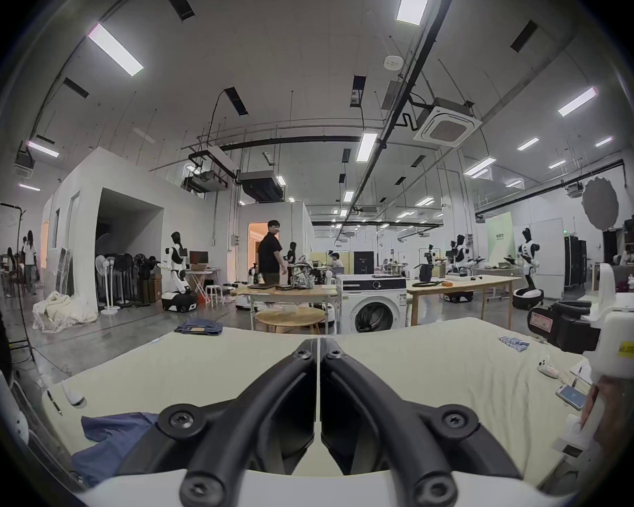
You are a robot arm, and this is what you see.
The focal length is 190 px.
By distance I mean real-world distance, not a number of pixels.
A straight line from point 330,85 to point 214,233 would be 5.6 m long.
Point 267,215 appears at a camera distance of 6.7 m.
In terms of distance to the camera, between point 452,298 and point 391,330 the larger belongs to point 452,298.
